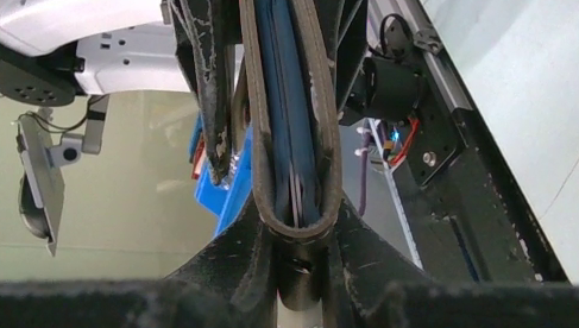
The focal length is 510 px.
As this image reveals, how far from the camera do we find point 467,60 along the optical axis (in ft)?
1.573

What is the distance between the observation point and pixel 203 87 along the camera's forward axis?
0.479 ft

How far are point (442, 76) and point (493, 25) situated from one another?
76 millimetres

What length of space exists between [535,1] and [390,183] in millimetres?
241

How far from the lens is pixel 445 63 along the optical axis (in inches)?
20.78

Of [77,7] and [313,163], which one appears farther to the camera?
[77,7]

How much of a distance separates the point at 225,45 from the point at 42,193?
25.96 inches

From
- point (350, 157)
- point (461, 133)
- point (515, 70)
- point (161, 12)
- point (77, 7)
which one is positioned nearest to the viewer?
point (161, 12)

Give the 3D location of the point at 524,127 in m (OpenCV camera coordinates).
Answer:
(0.193, -0.030, 0.411)

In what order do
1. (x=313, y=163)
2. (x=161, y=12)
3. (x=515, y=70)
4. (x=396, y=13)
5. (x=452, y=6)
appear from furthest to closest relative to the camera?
1. (x=396, y=13)
2. (x=452, y=6)
3. (x=515, y=70)
4. (x=161, y=12)
5. (x=313, y=163)

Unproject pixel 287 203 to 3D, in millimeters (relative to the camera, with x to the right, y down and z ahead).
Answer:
(0, 7, 98)

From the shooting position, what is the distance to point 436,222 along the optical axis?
0.491m

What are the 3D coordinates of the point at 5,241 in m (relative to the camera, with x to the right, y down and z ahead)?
(-0.819, 0.222, 1.510)

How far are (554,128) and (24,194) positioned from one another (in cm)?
66.3

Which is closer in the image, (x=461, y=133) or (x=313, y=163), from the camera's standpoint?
(x=313, y=163)

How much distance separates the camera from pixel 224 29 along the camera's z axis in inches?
5.90

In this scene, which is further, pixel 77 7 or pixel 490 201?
pixel 490 201

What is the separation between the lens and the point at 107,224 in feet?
5.260

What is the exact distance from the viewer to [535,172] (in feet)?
1.302

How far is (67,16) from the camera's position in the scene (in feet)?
1.161

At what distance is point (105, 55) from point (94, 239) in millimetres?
1285

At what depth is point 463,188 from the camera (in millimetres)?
465

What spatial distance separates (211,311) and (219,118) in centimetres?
10.9
